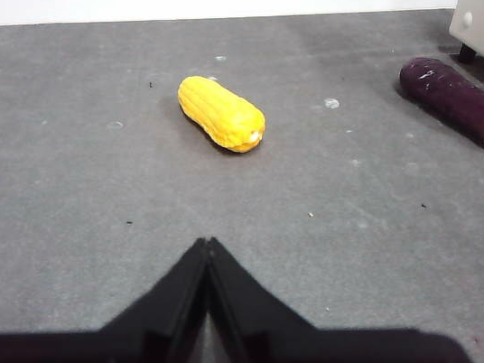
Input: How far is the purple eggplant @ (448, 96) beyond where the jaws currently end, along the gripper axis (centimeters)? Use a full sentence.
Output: Along the tool axis, the purple eggplant @ (448, 96) sits beyond the tool tip by 29.0 cm.
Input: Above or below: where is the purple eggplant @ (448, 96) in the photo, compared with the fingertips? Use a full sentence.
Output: The purple eggplant @ (448, 96) appears above the fingertips in the photo.
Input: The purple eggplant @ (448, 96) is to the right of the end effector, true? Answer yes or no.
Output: yes
